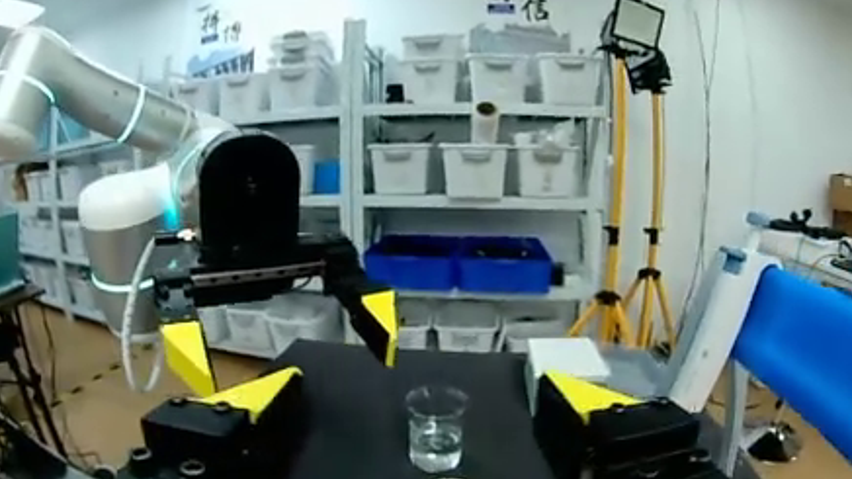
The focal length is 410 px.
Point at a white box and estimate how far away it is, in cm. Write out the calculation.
Location: (473, 163)
Edge pixels: (445, 170), (504, 172)
Apparent size = √((504 - 445)² + (172 - 170)²) = 59 px
Actual size ≈ 24.9 cm
Distance = focal length · actual size / apparent size = 410 · 24.9 / 59 = 173.0 cm
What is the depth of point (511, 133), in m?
1.97
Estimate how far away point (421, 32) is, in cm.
223.6
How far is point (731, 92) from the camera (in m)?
2.00
